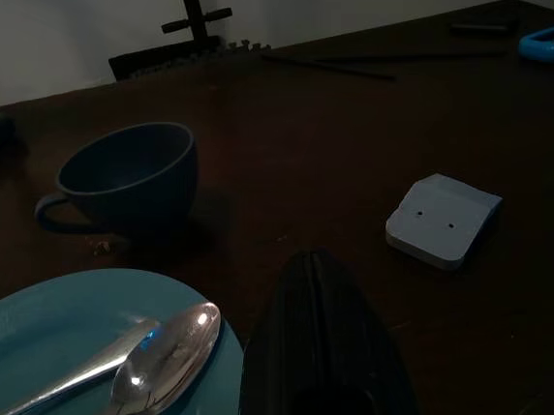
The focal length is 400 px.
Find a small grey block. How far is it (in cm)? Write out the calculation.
Location: (443, 221)
Edges: (405, 196), (476, 240)
Size in the image = √((476 − 405)² + (240 − 196)²) = 84 px
Physical size ≈ 4.9 cm
Distance = focal length × physical size ÷ size in the image = 400 × 4.9 ÷ 84 = 23.3 cm
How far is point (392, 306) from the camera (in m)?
0.206
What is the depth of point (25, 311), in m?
0.237
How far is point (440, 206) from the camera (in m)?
0.243
